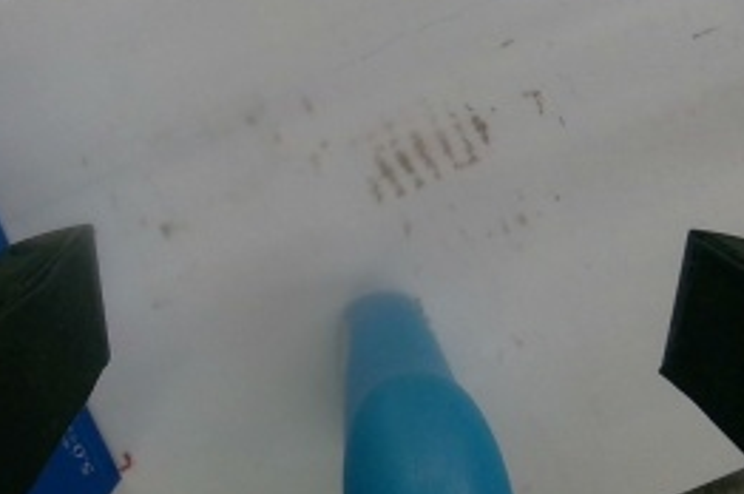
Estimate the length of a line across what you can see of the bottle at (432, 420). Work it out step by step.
Physical size: about 4.6 cm
Edge pixels: (345, 420), (484, 420)
Size in pixels = 484 - 345 = 139 px
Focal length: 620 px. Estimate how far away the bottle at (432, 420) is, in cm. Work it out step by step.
Depth = focal length * physical size / size in pixels = 620 * 4.6 / 139 = 20.5 cm
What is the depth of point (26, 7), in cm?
33.2
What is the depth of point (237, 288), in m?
0.343
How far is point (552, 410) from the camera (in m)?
0.348
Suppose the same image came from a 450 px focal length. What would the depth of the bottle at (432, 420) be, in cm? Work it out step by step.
Depth = focal length * physical size / size in pixels = 450 * 4.6 / 139 = 14.9 cm
